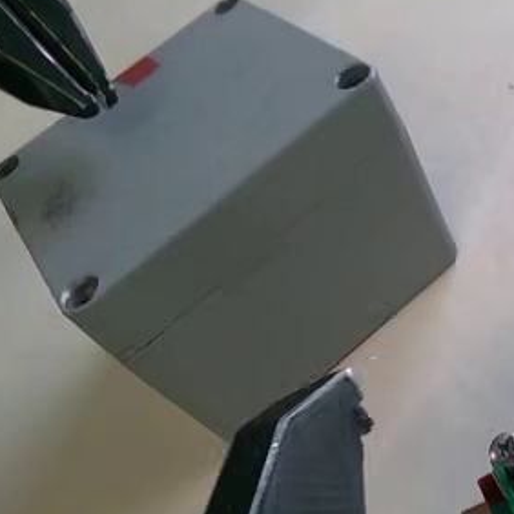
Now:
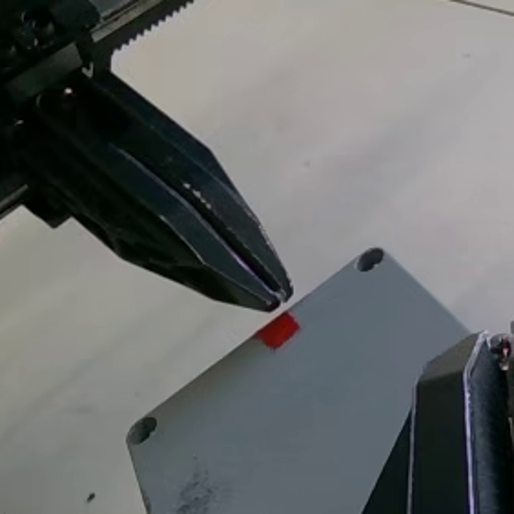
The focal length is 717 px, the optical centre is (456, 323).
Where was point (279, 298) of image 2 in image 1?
moved
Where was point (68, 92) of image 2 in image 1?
out of view
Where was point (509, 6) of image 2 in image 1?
out of view
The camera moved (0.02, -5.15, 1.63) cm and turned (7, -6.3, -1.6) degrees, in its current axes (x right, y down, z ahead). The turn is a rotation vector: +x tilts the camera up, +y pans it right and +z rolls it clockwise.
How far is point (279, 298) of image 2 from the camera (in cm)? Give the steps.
Match in image 1: it moved, so can't triangulate
Estimated depth ≈ 17.4 cm
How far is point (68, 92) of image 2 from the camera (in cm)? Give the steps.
Match in image 1: out of view, so can't triangulate
Estimated depth ≈ 16.2 cm
